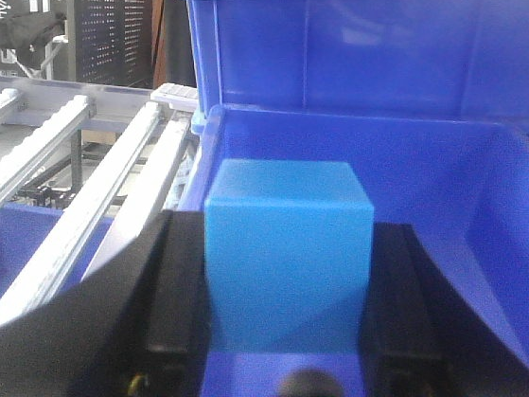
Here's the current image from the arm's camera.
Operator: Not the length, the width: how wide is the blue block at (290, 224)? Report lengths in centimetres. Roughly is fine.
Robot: 3 cm or so.
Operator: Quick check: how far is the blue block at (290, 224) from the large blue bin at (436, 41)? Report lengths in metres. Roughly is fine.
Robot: I'd say 0.46 m.
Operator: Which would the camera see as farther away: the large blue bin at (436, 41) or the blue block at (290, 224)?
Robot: Looks like the large blue bin.
